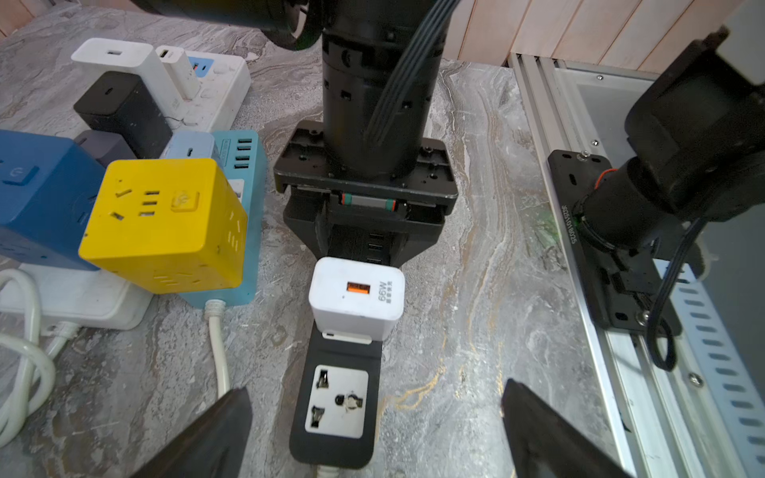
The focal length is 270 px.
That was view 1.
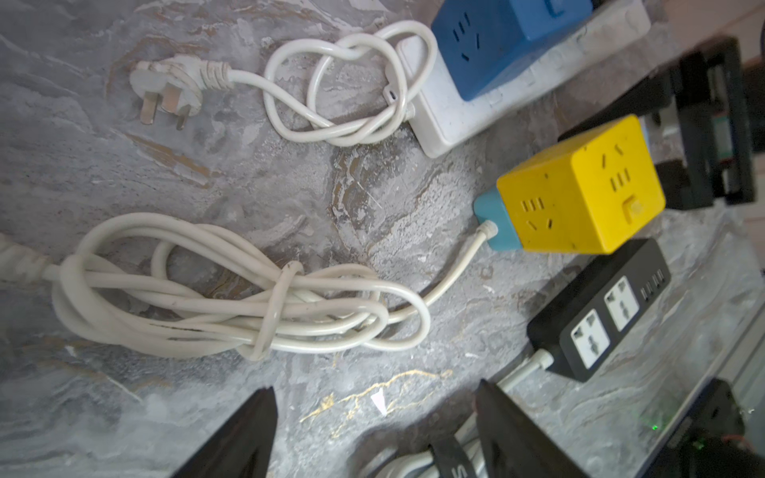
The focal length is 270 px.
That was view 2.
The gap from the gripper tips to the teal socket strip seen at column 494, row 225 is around 168 mm.
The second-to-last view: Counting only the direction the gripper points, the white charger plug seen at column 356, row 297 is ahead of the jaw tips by 53 mm.
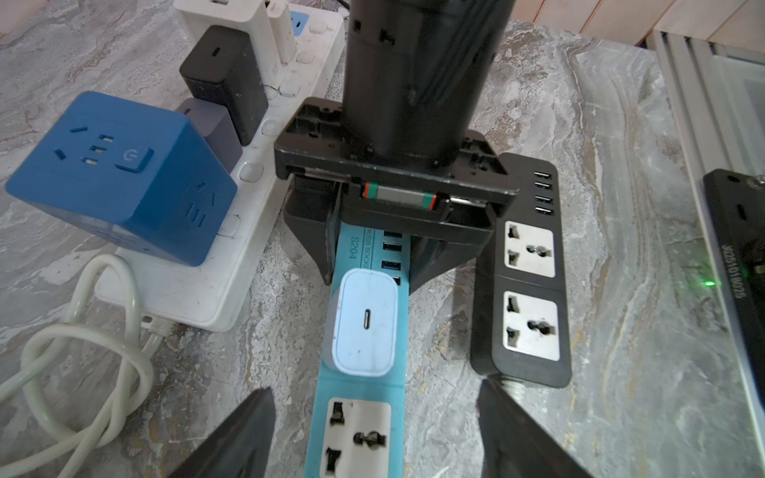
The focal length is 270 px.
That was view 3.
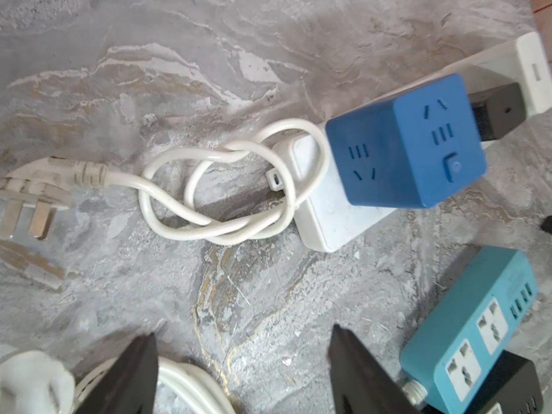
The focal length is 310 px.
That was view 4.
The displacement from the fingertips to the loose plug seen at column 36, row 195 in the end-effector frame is 98 mm left, 9 mm up and 65 mm forward.
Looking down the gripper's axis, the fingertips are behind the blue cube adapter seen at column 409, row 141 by 92 mm.
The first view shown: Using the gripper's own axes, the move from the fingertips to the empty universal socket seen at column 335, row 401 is 25 mm left, 70 mm down and 46 mm forward.
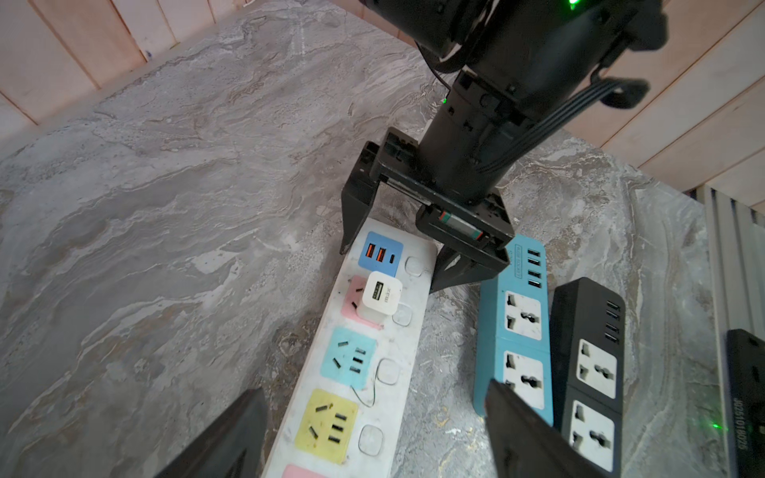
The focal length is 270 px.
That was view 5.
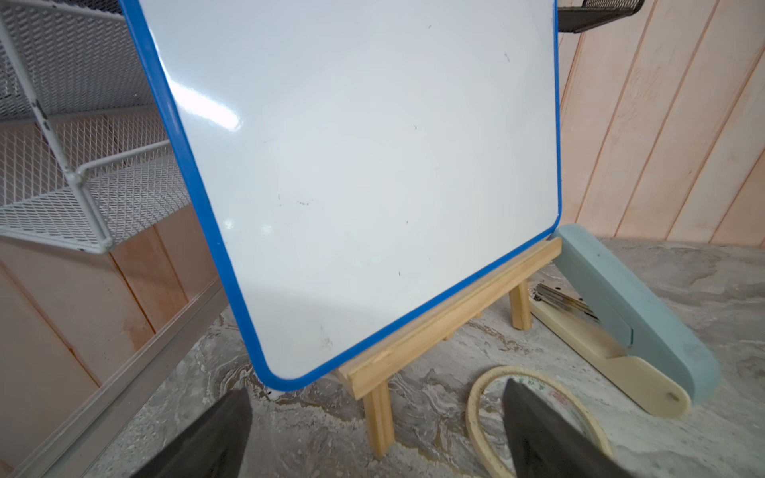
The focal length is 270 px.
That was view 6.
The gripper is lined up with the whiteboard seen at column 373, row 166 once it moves 2 mm left and 57 mm up.
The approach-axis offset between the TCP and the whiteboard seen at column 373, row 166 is 91 mm.
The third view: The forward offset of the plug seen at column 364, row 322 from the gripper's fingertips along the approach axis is 38 mm.
